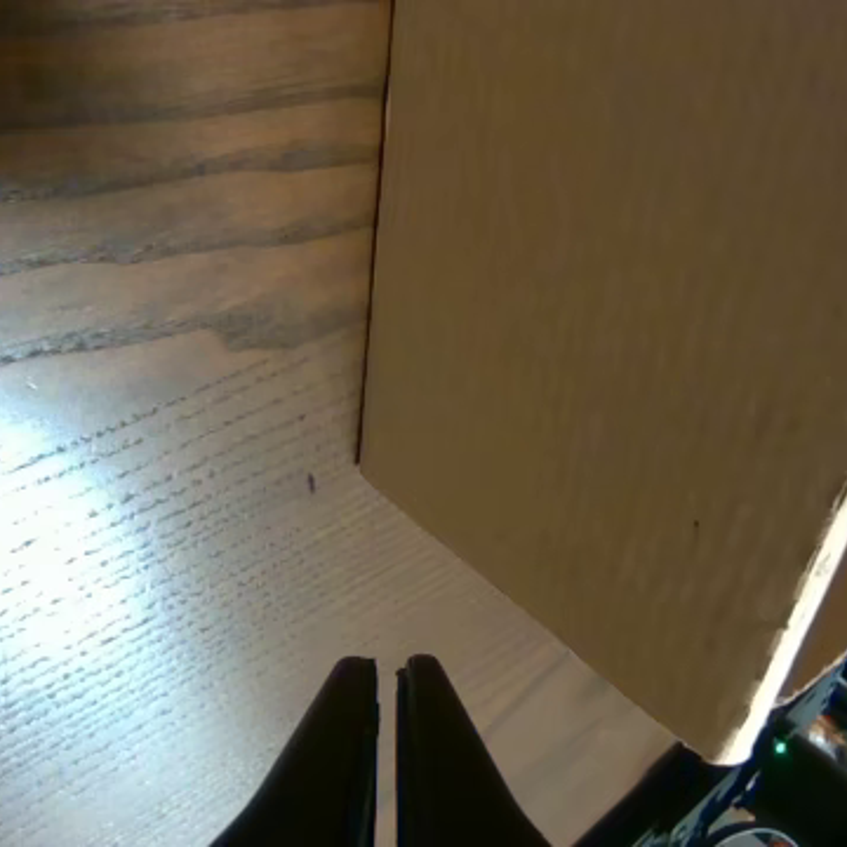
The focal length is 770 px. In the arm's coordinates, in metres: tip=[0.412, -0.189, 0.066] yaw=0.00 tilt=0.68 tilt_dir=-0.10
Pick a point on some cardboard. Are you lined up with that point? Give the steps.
Cardboard: pixel (699, 179)
Going straight down, the gripper lands at: (135, 444)
Gap right in the image ≈ 0.057 m
Gap up in the image ≈ 0.055 m
Image right, in the arm's axes = (cos(yaw), sin(yaw)) = (cos(0.00), sin(0.00)) = (1.000, 0.000)
Image up, in the arm's axes = (-sin(yaw), cos(yaw)) = (0.000, 1.000)
Move = gap right × image right + gap up × image up = 0.057 × (1.000, 0.000) + 0.055 × (0.000, 1.000) = (0.057, 0.055) m
Goal = tip + move = (0.412, -0.189) + (0.057, 0.055) = (0.469, -0.134) m
Distance to move = √(0.057² + 0.055²) = 0.079 m
Lined up (within 0.02 m)? 0.079 ≥ 0.02, so no
